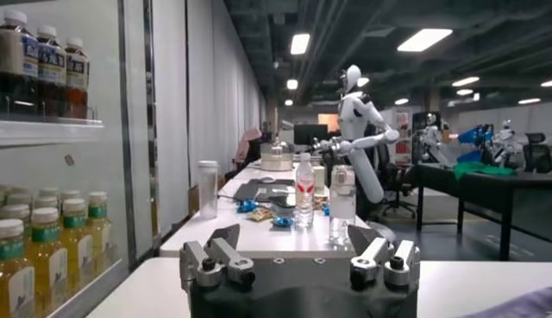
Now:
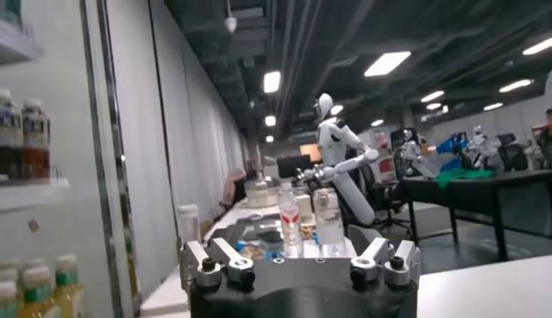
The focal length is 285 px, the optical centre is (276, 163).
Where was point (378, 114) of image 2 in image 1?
[404, 92]
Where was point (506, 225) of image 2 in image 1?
[515, 225]
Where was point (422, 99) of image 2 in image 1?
[454, 83]
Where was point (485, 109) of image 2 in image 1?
[519, 102]
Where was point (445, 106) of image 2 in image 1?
[477, 94]
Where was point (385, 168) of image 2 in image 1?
[402, 150]
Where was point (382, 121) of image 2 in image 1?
[407, 100]
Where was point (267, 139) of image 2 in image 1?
[286, 102]
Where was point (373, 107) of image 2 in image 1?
[401, 85]
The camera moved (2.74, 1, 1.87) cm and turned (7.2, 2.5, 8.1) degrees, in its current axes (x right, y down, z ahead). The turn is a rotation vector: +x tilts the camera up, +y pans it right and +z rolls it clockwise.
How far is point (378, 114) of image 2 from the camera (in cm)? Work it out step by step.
In image 1: (404, 92)
Lens distortion: small
Corrected for the turn = (404, 92) rotated by (-7.2, -2.5, -8.1) degrees = (378, 114)
Shift in x = 378 − 378 = 0 px, too small to triangulate
Estimated depth ≈ 806.4 cm
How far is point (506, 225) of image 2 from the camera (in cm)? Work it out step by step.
In image 1: (515, 225)
Lens distortion: small
Corrected for the turn = (515, 225) rotated by (-7.2, -2.5, -8.1) degrees = (509, 227)
Shift in x = 509 − 506 = 3 px, too small to triangulate
Estimated depth ≈ 233.1 cm
